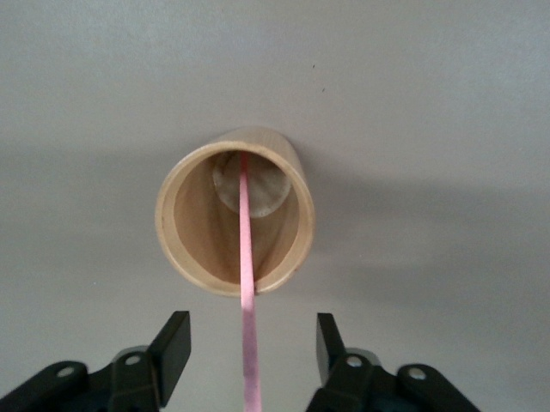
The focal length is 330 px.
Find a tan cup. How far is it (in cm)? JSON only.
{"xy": [198, 202], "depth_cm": 22.1}
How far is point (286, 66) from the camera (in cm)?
25.7
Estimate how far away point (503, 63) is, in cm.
25.0
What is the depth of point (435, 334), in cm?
32.6
